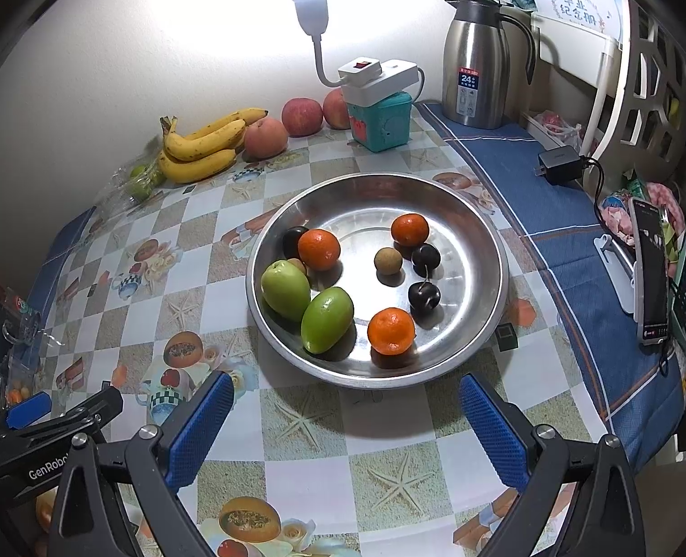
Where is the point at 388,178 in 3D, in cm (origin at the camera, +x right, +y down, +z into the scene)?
(5.1, -11.3, 29.5)

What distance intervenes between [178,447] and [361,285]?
21.1 centimetres

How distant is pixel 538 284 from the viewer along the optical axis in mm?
227

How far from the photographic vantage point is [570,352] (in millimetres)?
184

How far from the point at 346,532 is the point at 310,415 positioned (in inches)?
3.92

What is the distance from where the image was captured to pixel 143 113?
1.313 feet

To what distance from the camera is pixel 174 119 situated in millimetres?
390

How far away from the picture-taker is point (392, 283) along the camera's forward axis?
0.827 ft

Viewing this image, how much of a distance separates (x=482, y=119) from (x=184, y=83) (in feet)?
1.89

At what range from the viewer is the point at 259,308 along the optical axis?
21.9cm

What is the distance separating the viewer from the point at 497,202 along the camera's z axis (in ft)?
0.98

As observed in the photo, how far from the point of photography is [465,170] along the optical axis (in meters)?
0.33

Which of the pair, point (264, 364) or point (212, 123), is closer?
point (264, 364)

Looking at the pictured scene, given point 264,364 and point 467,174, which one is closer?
point 264,364

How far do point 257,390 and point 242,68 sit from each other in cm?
54.0

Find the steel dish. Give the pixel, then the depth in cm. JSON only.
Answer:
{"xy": [491, 238], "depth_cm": 22.9}

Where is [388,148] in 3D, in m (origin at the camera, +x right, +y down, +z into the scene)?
(0.069, -0.198, 0.385)

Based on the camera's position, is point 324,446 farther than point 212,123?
No
